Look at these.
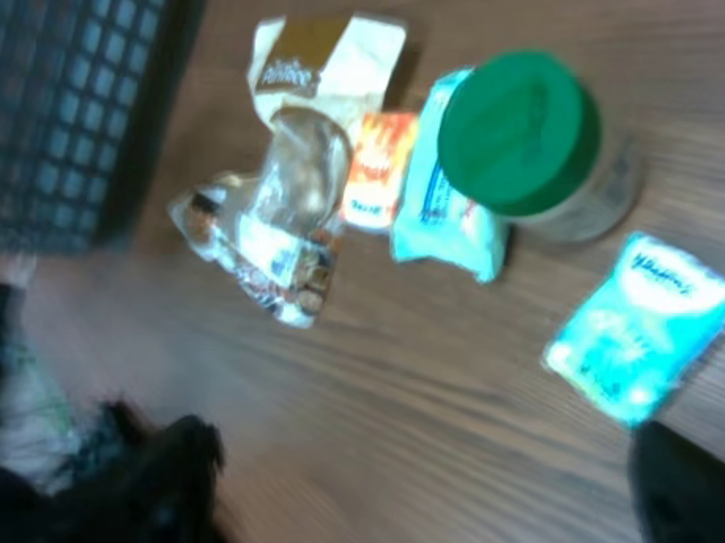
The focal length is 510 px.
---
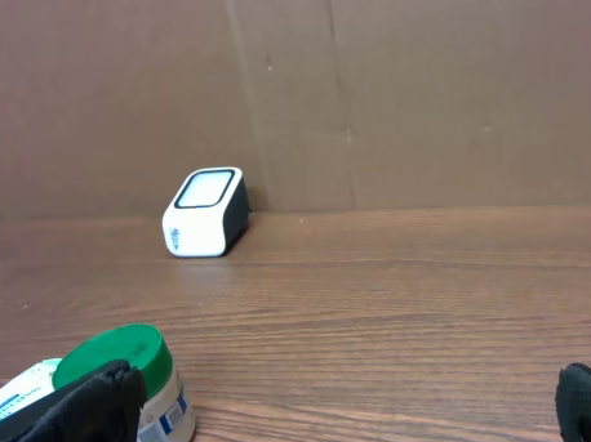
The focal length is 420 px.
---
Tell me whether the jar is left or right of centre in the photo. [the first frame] right
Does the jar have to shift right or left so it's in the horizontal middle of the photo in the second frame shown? right
